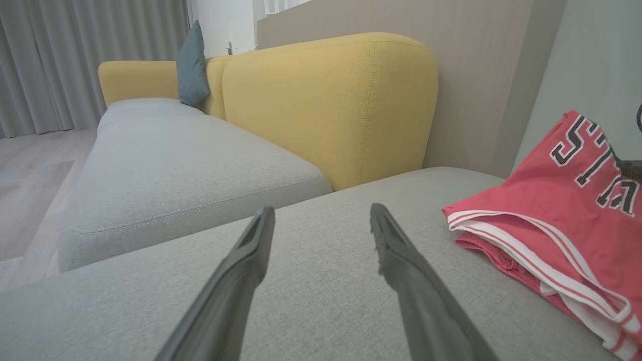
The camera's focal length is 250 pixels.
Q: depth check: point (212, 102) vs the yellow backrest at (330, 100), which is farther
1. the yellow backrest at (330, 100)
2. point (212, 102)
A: 2
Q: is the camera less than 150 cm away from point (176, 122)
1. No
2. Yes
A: 2
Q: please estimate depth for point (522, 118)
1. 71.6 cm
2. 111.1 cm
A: 1
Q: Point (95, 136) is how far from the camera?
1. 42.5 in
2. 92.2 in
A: 2
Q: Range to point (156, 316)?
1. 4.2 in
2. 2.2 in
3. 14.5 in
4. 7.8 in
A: 4
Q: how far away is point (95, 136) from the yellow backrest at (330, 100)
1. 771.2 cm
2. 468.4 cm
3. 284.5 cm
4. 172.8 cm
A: 3
